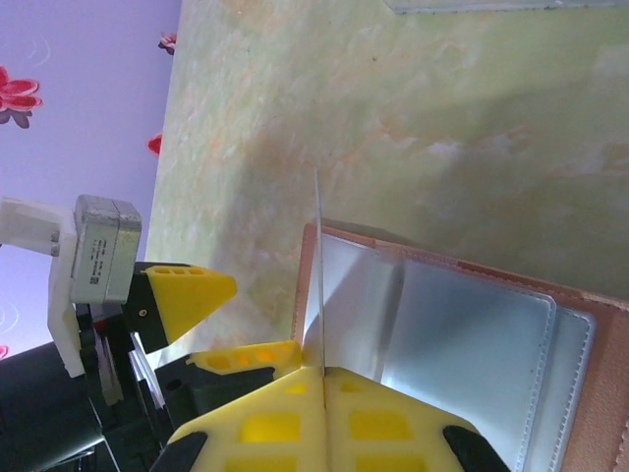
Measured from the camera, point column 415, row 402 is 7.2 centimetres away.
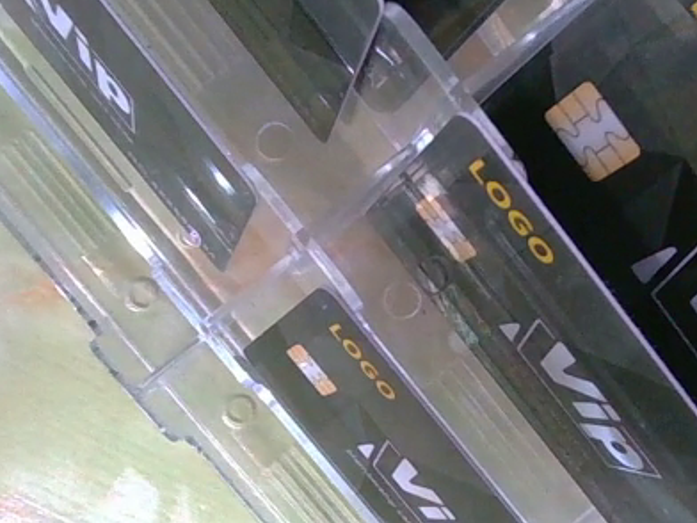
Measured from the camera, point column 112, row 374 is 17.7 centimetres away.
